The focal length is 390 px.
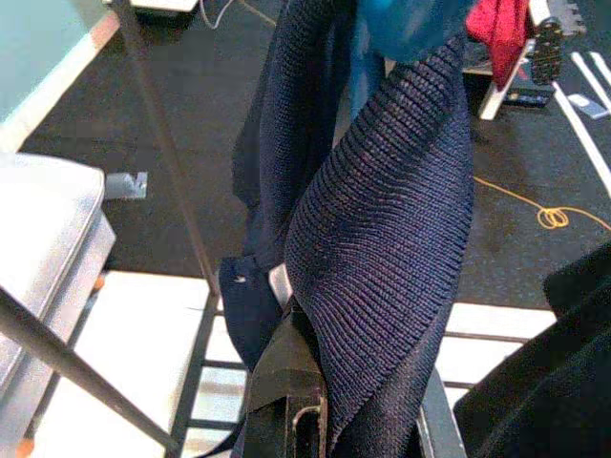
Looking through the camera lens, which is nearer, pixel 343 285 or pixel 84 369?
pixel 343 285

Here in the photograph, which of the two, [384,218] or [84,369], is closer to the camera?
[384,218]

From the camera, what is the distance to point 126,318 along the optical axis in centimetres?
91.5

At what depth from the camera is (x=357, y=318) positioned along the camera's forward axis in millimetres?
64

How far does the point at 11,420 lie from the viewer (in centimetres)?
63.1

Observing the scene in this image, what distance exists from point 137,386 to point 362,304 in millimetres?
916

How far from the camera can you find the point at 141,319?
917mm

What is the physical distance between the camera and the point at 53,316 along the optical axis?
2.181 ft

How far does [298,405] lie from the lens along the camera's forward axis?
0.063m

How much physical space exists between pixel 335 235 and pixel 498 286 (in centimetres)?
107.3

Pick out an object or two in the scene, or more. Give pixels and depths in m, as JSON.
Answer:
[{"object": "dark navy knit garment", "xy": [383, 247], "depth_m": 0.063}]

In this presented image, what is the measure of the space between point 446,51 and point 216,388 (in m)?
0.903

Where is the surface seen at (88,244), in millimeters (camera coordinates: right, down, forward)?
(-429, 30, 747)

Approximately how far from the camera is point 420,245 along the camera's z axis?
0.204 feet

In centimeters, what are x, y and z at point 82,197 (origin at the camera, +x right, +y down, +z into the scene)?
(-43.0, -5.9, 73.1)

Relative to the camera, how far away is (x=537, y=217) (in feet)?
3.778

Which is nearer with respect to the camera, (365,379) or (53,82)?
(365,379)

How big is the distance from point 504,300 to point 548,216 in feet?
1.161
